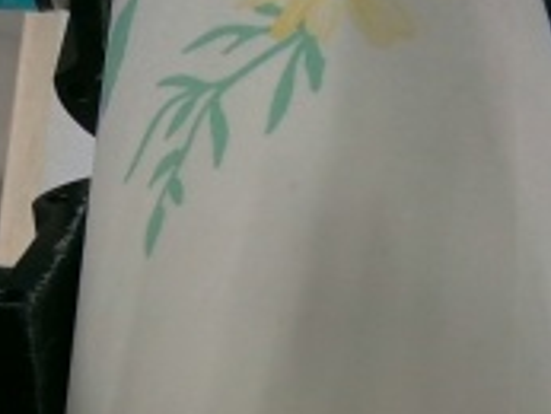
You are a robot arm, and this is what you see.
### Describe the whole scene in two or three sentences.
A pale off-white surface fills most of the view, printed with green leaves on stems and part of a yellow flower near the top. Black parts with a curved outline show along the left edge. Behind them is a light tan strip, with a bit of blue in the top left corner.

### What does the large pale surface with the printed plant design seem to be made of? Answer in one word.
Fabric

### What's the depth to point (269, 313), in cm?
5.1 cm.

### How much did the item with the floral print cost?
Can't tell from the photo.

